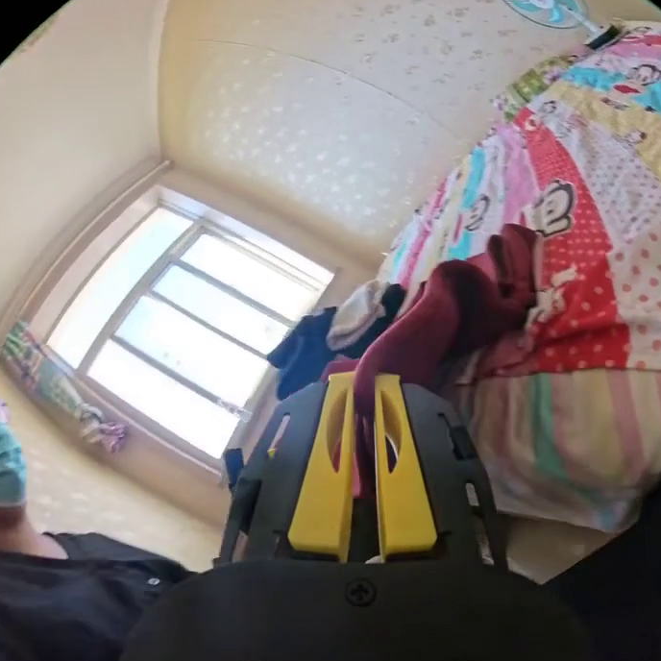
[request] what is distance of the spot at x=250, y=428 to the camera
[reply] approx. 1.66 metres
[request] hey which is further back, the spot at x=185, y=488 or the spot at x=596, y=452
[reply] the spot at x=185, y=488
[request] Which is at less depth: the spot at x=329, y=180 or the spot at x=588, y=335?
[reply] the spot at x=588, y=335
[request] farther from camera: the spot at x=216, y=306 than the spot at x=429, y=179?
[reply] yes
